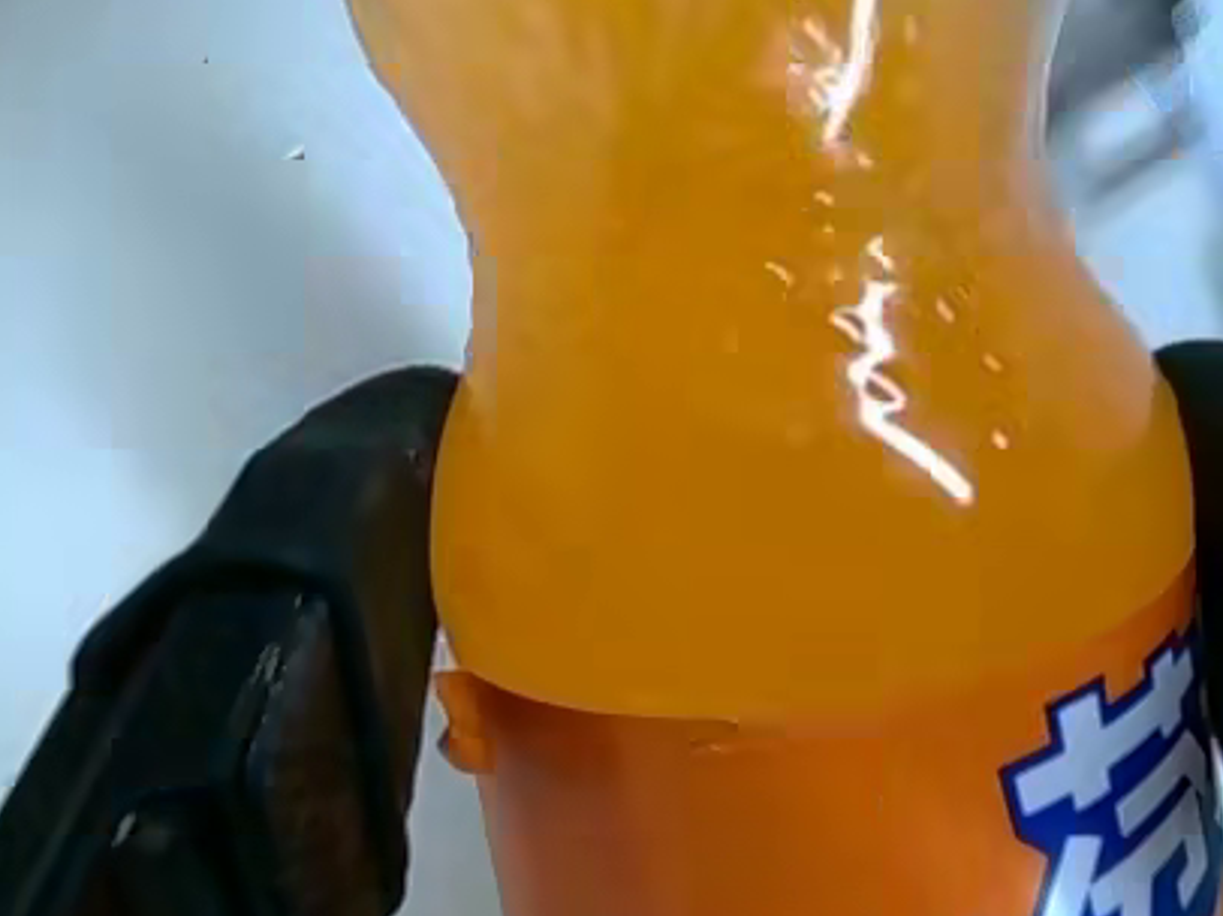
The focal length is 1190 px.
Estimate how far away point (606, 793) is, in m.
0.07
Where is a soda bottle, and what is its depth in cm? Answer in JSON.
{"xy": [814, 492], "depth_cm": 7.1}
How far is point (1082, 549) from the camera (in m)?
0.07
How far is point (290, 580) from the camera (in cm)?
7.0
